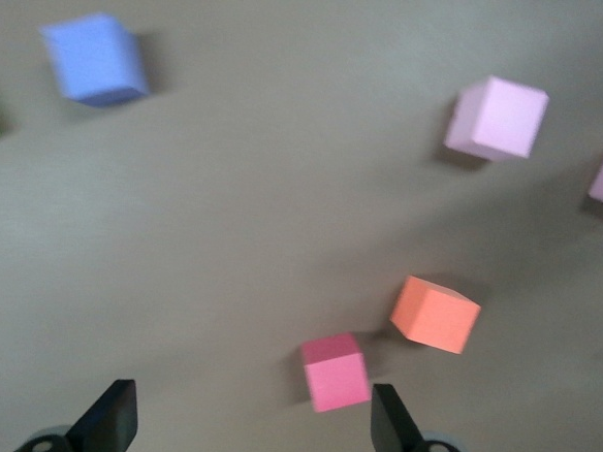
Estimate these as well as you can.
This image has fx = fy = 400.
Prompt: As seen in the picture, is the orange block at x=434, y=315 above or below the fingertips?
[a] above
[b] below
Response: a

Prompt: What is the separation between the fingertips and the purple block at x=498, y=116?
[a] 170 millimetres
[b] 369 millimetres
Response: b

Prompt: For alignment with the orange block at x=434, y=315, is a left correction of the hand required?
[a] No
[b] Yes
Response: a

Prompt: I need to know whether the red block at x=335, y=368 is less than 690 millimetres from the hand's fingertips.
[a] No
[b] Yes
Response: b

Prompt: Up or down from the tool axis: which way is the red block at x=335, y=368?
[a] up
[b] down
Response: b

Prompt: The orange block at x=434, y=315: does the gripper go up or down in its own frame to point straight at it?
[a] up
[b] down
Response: b

